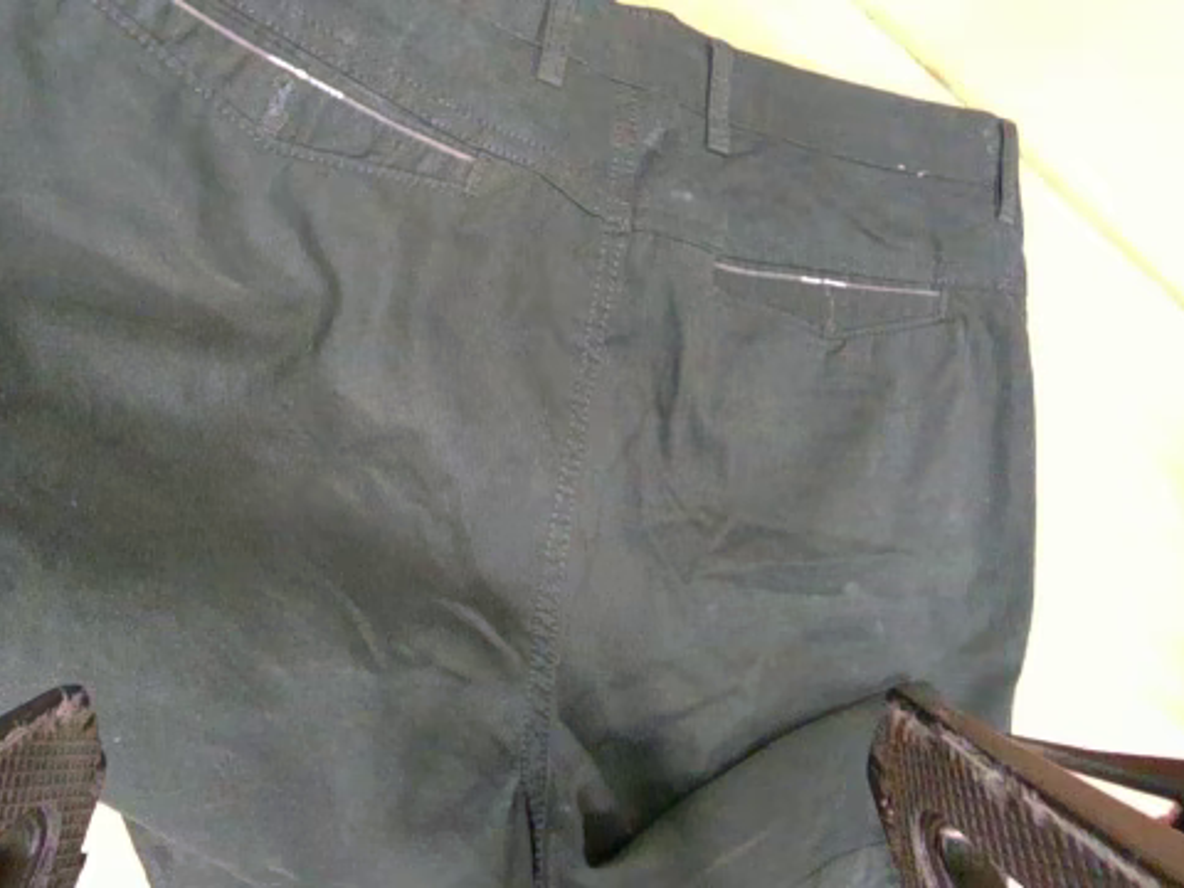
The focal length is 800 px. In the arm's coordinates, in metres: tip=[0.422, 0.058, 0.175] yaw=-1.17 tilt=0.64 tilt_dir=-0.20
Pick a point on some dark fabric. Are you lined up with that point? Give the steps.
Dark fabric: at (400, 418)
Spot straight below the gripper: (276, 576)
Offset right in the image ≈ 0.042 m
Offset up in the image ≈ 0.054 m
Image right, in the arm's axes = (cos(yaw), sin(yaw)) = (cos(-1.17), sin(-1.17)) = (0.390, -0.921)
Image up, in the arm's axes = (-sin(yaw), cos(yaw)) = (0.921, 0.390)
Move = offset right × image right + offset up × image up = 0.042 × (0.390, -0.921) + 0.054 × (0.921, 0.390) = (0.066, -0.018) m
New position = tip + move = (0.422, 0.058) + (0.066, -0.018) = (0.488, 0.040) m
Length of the move = √(0.066² + (-0.018)²) = 0.068 m
Lined up (within 0.02 m)? 0.068 ≥ 0.02, so no
